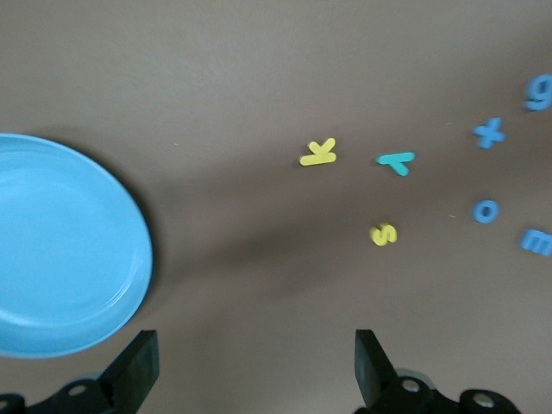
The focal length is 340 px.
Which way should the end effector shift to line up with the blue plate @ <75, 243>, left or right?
Easy: left.
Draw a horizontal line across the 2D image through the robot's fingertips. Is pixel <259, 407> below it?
Yes.
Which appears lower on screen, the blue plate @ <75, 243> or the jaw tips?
The jaw tips are lower in the picture.
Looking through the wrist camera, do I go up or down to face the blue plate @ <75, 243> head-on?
Should be up.
